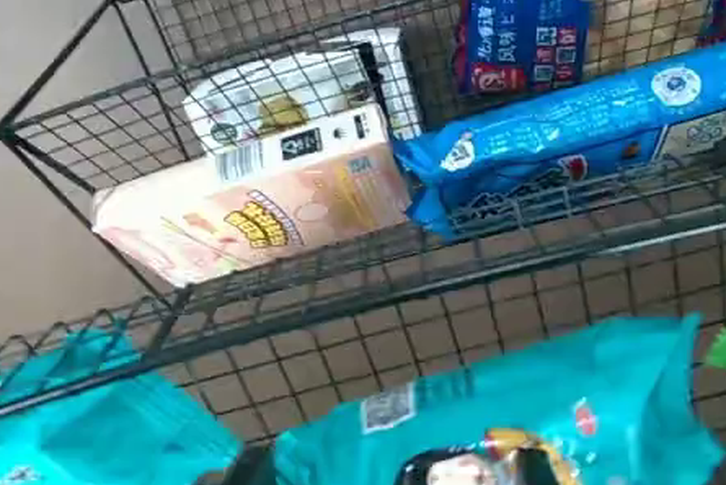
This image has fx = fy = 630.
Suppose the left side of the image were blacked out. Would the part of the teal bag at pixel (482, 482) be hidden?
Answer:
no
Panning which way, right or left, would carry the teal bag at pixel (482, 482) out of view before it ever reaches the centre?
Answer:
left
